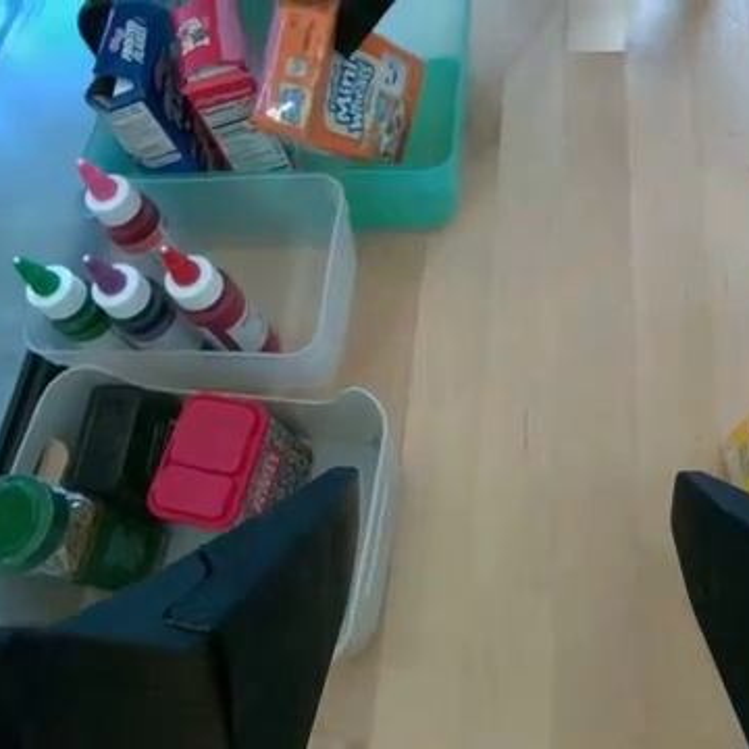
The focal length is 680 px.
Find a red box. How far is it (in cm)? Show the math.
Location: (221, 86)
Endpoints: (190, 103), (254, 80)
Size in the image = √((254 - 190)² + (103 - 80)²) = 68 px
Real size ≈ 4.0 cm
Distance = focal length · real size / size in the image = 680 · 4.0 / 68 = 40.0 cm
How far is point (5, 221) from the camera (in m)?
1.662
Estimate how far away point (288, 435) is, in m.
0.372
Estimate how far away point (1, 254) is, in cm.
161.4
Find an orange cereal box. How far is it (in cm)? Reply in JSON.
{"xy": [336, 102], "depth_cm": 40.5}
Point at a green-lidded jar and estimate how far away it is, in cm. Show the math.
Location: (36, 531)
Endpoints: (57, 575), (71, 491)
Size in the image = √((71 - 57)² + (575 - 491)²) = 85 px
Real size ≈ 3.9 cm
Distance = focal length · real size / size in the image = 680 · 3.9 / 85 = 31.2 cm
